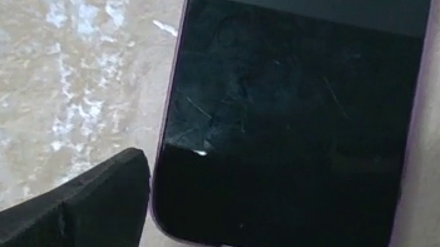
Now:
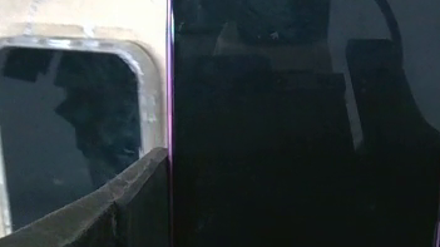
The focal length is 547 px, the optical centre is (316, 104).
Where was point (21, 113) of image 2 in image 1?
out of view
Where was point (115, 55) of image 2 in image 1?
out of view
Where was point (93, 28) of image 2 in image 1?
out of view
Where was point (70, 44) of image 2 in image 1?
out of view
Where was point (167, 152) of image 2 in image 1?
on the gripper
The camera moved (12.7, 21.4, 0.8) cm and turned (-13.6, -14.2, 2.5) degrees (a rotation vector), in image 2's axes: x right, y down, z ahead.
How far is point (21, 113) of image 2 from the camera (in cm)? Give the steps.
Match in image 1: out of view, so can't triangulate
Depth by eye: about 20.8 cm
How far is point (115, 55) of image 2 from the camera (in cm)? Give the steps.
Match in image 1: out of view, so can't triangulate
Depth by eye: about 18.8 cm
